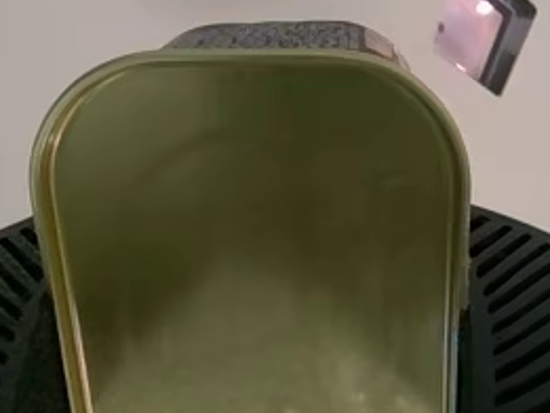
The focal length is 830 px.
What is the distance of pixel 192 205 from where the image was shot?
10.7cm

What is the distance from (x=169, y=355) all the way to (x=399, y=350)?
3.1 cm

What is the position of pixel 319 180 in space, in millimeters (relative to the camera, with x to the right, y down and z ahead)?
(6, -3, 105)

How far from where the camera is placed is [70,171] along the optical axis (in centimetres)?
10.6

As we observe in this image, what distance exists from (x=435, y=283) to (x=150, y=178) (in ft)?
0.129

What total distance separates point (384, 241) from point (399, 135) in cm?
1.4

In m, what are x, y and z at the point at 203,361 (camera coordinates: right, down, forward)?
(-0.010, 0.021, 0.113)

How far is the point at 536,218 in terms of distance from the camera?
470 mm

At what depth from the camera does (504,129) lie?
436mm

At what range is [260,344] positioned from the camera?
0.111m

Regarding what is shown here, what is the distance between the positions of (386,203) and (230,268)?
22 millimetres

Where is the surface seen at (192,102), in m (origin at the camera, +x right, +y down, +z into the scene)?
(-0.010, -0.013, 0.103)

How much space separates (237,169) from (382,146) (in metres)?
0.019

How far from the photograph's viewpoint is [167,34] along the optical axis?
0.315 meters

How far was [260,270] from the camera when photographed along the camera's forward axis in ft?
0.357

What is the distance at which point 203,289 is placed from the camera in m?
0.110

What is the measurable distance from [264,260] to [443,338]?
0.026 m

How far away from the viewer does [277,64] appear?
0.101 m
